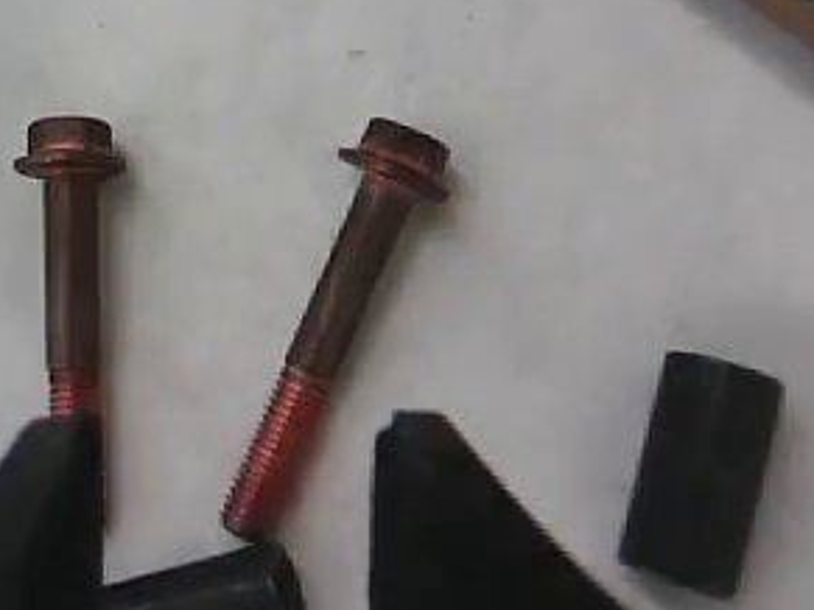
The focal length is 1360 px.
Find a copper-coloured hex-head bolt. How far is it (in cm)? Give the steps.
Pixel: (71, 152)
Edges: (62, 115), (103, 392)
Apparent size = √((103 − 62)² + (392 − 115)²) = 280 px
True size ≈ 5.0 cm
Depth = focal length × true size ÷ apparent size = 1360 × 5.0 ÷ 280 = 24.3 cm
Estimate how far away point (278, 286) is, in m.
0.24
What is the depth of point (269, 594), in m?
0.21
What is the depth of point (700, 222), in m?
0.23
